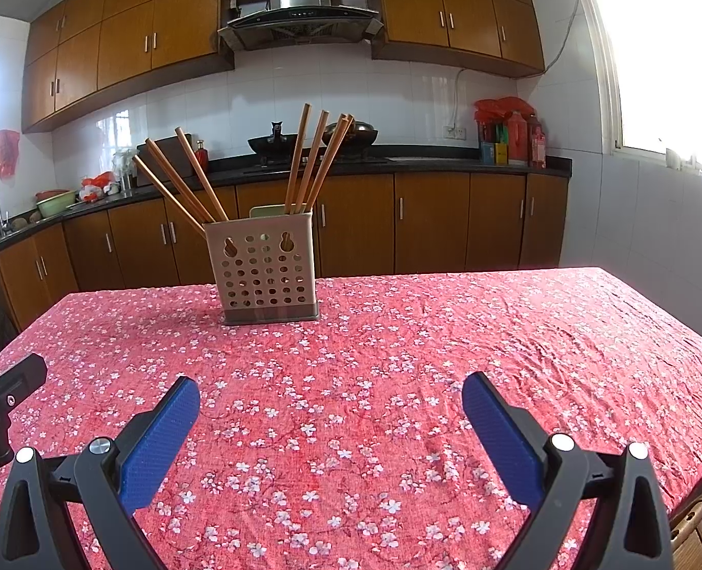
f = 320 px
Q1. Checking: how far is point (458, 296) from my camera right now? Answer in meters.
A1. 0.477 m

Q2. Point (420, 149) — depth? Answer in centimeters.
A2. 197.1 cm

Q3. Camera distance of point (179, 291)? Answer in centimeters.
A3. 51.1 cm

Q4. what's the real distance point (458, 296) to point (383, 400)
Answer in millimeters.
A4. 256 mm

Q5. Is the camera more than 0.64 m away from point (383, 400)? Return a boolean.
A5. false

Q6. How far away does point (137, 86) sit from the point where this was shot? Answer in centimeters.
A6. 136.7 cm

